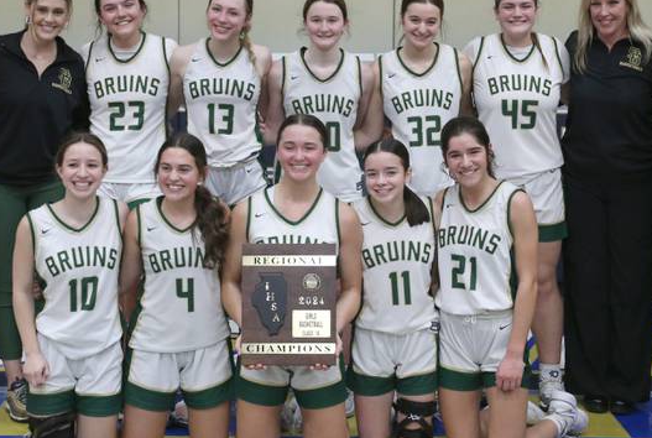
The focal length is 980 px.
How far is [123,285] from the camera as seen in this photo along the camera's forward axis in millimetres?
3659

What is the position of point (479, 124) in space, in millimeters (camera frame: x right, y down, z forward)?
(558, -344, 3571)

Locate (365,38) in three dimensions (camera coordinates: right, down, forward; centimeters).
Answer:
(24, -107, 581)

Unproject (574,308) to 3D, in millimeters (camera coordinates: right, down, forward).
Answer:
(1072, 386, 4278)

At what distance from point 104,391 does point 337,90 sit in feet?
5.05

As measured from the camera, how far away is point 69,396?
3.53 m

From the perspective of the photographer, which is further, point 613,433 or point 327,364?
point 613,433

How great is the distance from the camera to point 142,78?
4.02 meters

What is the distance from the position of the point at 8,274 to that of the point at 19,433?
0.64 metres

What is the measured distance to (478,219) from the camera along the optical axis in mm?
3651

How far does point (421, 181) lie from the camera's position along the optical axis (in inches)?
160

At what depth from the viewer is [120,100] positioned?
402 cm

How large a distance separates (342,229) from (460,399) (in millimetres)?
762

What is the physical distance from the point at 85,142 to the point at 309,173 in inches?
31.9

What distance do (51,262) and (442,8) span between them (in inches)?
73.8

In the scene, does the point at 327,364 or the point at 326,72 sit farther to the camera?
the point at 326,72

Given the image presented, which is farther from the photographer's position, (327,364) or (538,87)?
(538,87)

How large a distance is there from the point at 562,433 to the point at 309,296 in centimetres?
118

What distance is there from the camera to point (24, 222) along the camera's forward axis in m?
3.57

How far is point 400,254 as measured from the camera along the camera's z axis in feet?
12.0

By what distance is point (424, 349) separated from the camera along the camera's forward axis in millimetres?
3660
